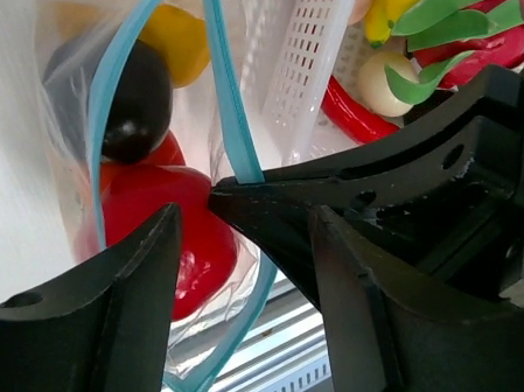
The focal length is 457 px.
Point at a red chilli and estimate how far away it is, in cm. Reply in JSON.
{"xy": [347, 113], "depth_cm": 36.8}
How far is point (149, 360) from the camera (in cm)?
9.9
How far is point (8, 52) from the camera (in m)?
0.265
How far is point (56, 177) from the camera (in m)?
0.284
